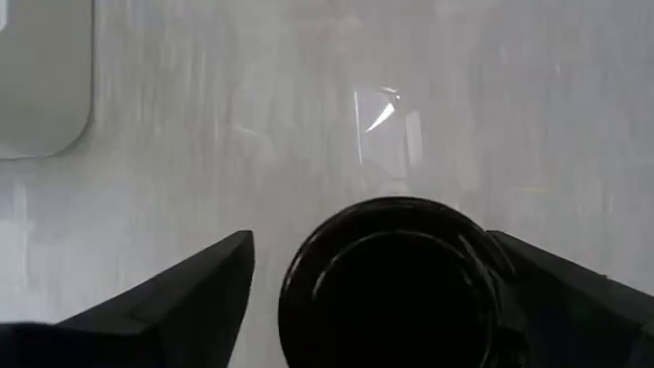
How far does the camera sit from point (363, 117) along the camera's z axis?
0.173 m

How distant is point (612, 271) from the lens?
6.08 inches

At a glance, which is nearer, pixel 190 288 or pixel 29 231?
pixel 190 288

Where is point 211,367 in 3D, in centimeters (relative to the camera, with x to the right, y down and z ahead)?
(-2.4, 3.8, 7.8)

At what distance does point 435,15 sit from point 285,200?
0.360 feet

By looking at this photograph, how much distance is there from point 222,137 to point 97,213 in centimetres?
7.1

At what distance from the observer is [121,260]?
180mm

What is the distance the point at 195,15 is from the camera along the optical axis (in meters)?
0.187

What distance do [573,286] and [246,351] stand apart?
0.463 feet

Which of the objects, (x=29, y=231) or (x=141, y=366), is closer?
(x=141, y=366)

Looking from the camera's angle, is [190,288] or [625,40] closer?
[190,288]

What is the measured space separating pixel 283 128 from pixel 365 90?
4.2 cm

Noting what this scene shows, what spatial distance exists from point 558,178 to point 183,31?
0.187 meters

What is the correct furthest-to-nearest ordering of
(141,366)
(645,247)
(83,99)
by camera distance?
(83,99) → (645,247) → (141,366)

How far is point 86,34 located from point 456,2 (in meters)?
0.181

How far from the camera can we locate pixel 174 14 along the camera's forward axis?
189 mm

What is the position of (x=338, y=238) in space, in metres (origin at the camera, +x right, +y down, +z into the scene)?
(0.002, 0.012, 0.082)

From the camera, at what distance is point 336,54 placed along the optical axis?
0.581 feet

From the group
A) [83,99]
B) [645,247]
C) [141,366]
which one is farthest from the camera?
[83,99]

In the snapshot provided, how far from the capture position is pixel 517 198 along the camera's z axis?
6.36 inches

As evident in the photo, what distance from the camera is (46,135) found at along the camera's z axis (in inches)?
6.82

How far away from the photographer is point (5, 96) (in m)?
0.145

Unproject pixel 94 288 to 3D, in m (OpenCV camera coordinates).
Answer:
(-0.110, 0.049, 0.181)
